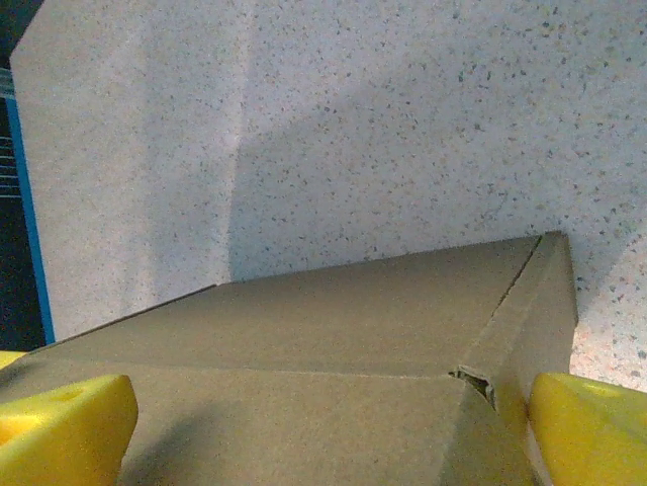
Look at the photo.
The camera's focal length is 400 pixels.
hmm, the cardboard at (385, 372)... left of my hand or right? Going by the photo, right.
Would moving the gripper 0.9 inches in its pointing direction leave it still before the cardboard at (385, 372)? No
